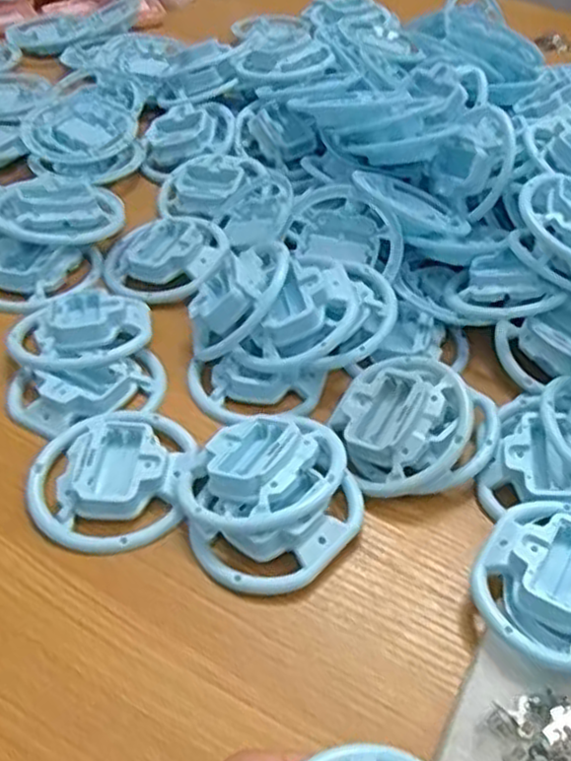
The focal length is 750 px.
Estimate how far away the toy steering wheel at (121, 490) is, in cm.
47.6
